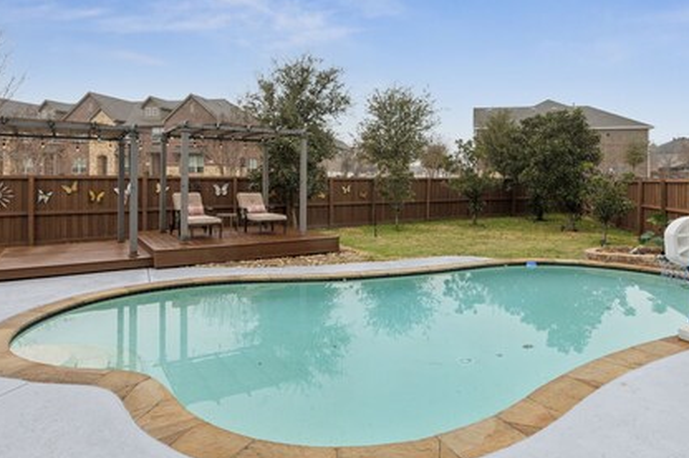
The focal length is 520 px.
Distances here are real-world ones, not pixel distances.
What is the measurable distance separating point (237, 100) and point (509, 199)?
1077cm

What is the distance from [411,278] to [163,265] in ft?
14.4

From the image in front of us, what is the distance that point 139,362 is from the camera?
5.44 m

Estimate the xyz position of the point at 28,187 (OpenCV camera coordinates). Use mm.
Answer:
(-6366, -889, 11070)

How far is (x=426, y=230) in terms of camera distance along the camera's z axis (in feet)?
51.4

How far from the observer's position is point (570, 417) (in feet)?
11.3

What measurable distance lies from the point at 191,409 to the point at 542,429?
265cm

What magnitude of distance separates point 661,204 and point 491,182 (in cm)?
570

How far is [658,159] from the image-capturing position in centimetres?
5362

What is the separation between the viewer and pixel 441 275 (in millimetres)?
9359

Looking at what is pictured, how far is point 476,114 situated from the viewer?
42446mm

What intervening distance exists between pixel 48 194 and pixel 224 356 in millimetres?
7802

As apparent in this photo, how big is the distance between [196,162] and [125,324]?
2834 cm

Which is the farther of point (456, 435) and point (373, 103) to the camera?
point (373, 103)

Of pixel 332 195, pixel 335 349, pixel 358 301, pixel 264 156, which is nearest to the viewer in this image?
pixel 335 349

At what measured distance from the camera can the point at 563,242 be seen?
1336 cm

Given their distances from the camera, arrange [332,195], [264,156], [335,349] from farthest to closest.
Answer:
1. [332,195]
2. [264,156]
3. [335,349]

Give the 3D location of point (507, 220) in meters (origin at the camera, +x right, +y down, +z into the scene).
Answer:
(5.95, -0.32, 18.40)

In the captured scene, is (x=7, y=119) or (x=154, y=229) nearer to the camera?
(x=7, y=119)

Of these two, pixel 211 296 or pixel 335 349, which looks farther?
pixel 211 296

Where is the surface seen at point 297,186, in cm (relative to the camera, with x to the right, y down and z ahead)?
(-125, -120, 1415)

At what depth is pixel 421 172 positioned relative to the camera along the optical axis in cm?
4972

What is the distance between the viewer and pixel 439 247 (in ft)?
41.1
